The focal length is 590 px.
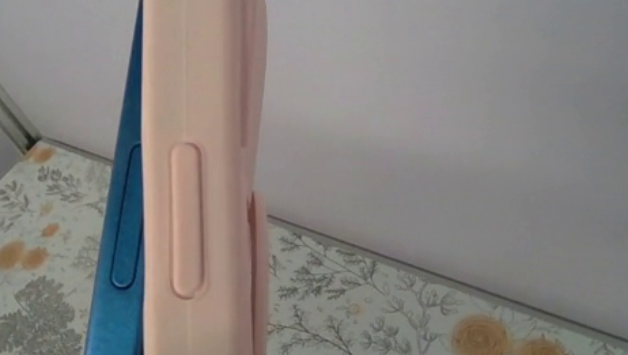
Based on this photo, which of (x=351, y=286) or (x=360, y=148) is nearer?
(x=360, y=148)

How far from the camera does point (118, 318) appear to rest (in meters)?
0.066

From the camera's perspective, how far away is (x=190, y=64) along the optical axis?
67 millimetres

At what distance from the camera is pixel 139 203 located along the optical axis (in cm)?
7.0

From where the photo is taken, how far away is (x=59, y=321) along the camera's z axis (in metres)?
0.530

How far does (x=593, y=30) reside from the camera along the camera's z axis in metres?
0.260

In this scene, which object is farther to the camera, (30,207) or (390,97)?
(30,207)

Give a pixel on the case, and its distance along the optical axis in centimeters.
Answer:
[200,161], 6.6 centimeters

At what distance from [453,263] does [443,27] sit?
0.702 ft

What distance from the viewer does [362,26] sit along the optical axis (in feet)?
1.059

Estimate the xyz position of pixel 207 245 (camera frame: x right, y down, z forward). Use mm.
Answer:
(-12, 8, 65)

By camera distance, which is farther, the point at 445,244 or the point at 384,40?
the point at 445,244

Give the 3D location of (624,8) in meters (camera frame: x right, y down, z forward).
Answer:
(0.118, -0.064, 0.247)

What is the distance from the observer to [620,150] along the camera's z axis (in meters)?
0.298

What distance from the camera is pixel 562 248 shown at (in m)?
0.375

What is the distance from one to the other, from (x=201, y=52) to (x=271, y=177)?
43.7cm

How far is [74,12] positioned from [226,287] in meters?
0.476
